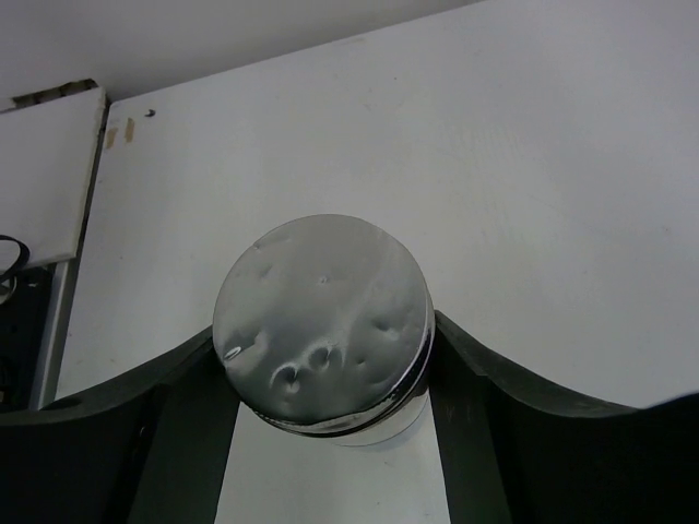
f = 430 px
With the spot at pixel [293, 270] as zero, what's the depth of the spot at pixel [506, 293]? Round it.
Taking the spot at pixel [293, 270] as the reference, the spot at pixel [506, 293] is farther away by 5 inches.
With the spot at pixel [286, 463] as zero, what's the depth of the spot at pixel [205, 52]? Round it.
Taking the spot at pixel [286, 463] as the reference, the spot at pixel [205, 52] is farther away by 7 inches.
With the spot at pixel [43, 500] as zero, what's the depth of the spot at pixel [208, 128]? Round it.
Taking the spot at pixel [43, 500] as the reference, the spot at pixel [208, 128] is farther away by 13 inches.
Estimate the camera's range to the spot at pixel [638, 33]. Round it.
The distance between the lens and the spot at pixel [638, 33] is 13 inches.
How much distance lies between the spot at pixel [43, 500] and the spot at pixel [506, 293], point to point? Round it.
The estimated distance from the spot at pixel [506, 293] to the spot at pixel [43, 500] is 9 inches.
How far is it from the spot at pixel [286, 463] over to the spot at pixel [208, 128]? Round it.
The distance from the spot at pixel [286, 463] to the spot at pixel [208, 128] is 11 inches.
